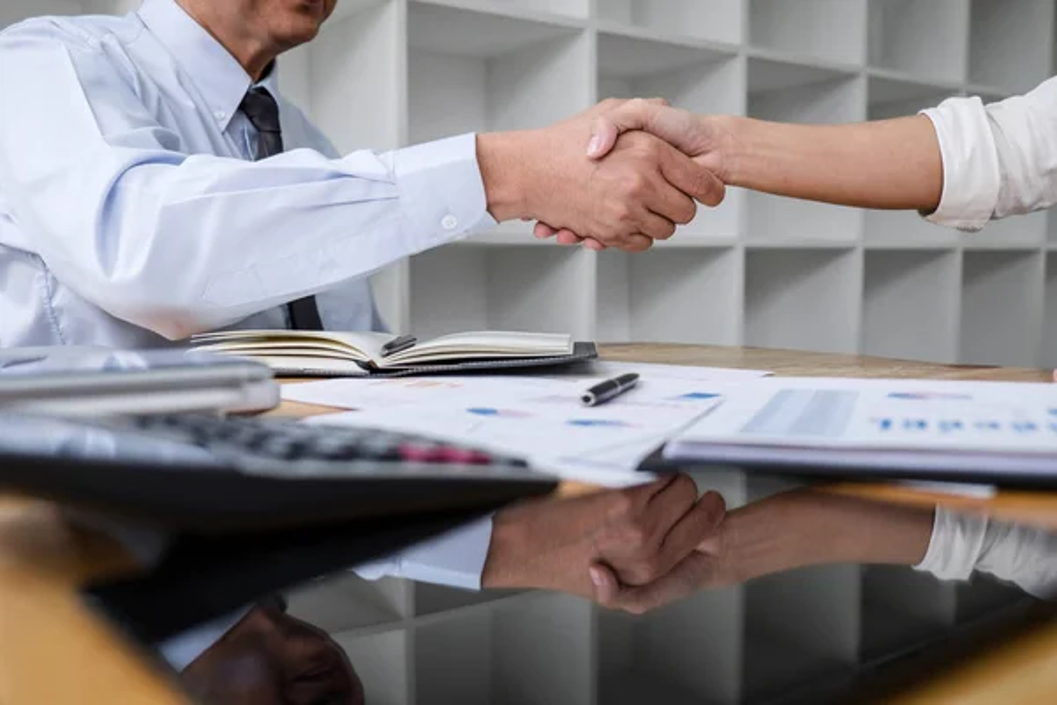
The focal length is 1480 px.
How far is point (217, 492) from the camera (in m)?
0.476
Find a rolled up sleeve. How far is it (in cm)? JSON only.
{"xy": [966, 164], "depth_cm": 122.7}
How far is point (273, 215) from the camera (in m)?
1.086
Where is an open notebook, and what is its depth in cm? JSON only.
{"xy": [393, 351], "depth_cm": 105.6}
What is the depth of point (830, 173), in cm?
126.9
